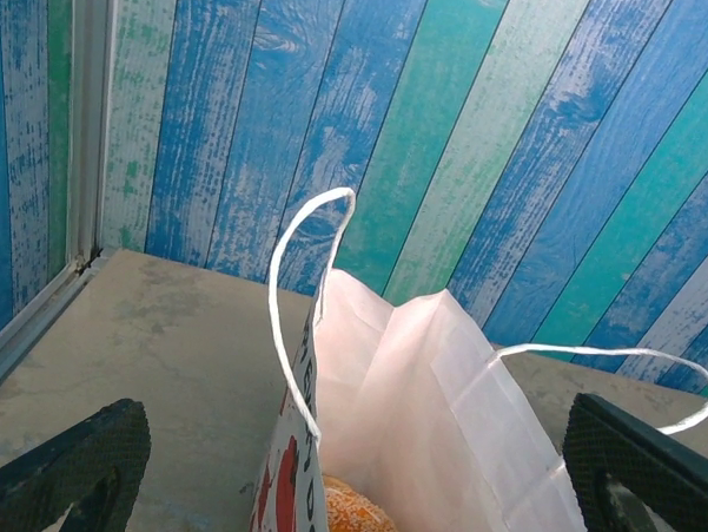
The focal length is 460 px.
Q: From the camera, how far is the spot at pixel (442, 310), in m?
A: Around 0.332 meters.
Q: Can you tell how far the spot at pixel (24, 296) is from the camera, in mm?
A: Roughly 575 millimeters.
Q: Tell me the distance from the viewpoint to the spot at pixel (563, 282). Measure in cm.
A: It's roughly 75.8 centimeters from the lens.
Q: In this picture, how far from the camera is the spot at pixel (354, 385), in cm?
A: Around 34.7 centimeters.
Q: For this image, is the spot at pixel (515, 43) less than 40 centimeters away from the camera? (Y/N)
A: N.
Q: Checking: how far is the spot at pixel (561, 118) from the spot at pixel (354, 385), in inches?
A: My estimate is 19.4 inches.
